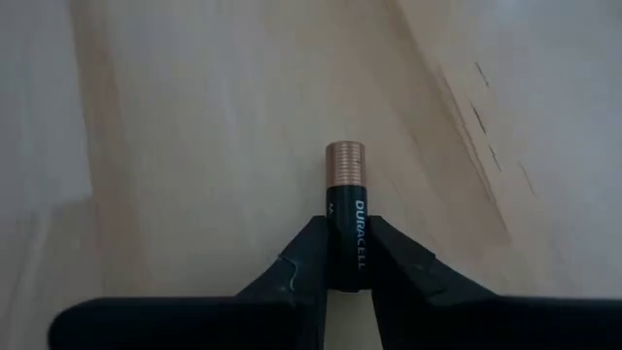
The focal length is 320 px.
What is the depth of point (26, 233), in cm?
10.4
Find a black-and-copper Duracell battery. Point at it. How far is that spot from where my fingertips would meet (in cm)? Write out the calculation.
Where the fingertips would meet: at (344, 231), depth ≈ 10.9 cm
Black-and-copper Duracell battery: at (346, 191), depth ≈ 10.0 cm
Ahead = object depth - fingertip depth = 10.0 - 10.9 = -0.9 cm
Right of the fingertips ≈ 0.0 cm
Down from the fingertips ≈ -1.4 cm
Distance = sqrt(ahead^2 + right^2 + down^2) = sqrt((-0.9)^2 + 0.0^2 + (-1.4)^2) = 1.7 cm
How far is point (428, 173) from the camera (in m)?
0.113
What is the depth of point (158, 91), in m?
0.118
